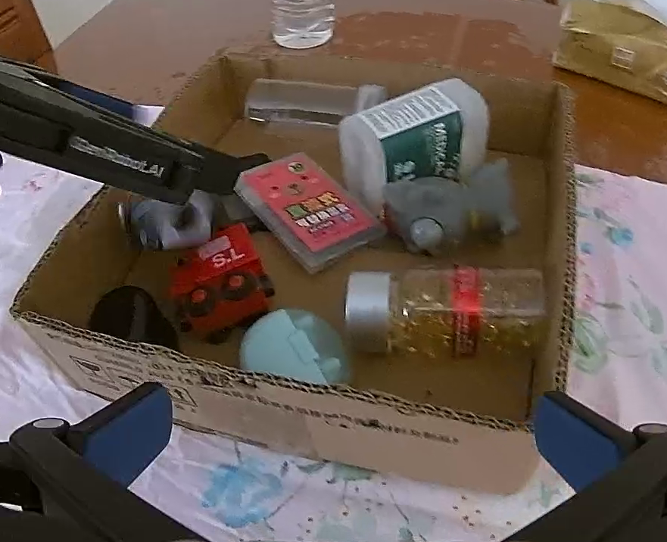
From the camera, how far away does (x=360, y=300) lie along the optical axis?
0.256m

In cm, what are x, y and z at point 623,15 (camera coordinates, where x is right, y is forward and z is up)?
(25.8, 42.0, 23.0)

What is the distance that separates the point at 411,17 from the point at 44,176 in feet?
1.305

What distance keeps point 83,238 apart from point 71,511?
247 millimetres

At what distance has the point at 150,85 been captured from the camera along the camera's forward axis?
1.659 ft

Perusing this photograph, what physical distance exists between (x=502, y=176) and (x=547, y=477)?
15.9 cm

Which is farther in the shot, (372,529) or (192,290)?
(192,290)

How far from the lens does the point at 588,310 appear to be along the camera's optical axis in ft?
1.000

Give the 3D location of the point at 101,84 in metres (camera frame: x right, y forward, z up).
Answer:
(-0.240, 0.524, 0.190)

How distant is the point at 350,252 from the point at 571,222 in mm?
123

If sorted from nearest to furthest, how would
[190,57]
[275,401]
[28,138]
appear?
1. [28,138]
2. [275,401]
3. [190,57]

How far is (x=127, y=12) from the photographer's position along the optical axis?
63.9 centimetres

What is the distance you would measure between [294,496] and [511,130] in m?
0.275

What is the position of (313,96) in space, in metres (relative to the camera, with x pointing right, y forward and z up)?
(-0.014, 0.363, 0.116)

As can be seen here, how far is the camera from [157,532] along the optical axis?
0.200 feet

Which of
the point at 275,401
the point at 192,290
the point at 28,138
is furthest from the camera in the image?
the point at 192,290

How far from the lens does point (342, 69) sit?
36.6 centimetres

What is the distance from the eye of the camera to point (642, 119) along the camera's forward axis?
0.420 m

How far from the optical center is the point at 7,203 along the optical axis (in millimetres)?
410

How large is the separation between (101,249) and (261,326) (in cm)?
10.9

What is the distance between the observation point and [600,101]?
0.439 m

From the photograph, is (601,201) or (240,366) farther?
(601,201)

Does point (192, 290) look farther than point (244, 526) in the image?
Yes
